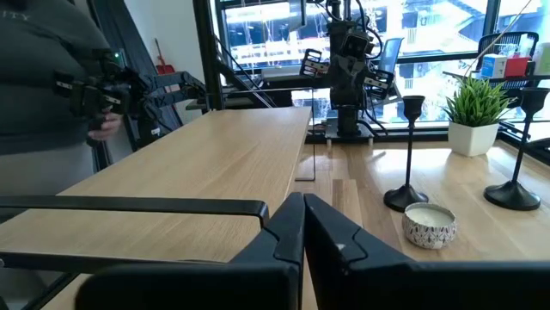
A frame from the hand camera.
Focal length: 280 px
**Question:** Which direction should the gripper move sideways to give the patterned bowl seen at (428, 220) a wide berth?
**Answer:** left

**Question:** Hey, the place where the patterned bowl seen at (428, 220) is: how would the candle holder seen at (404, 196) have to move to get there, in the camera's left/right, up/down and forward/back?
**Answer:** 0.1 centimeters to the right, then 2.0 centimeters down, then 7.0 centimeters back

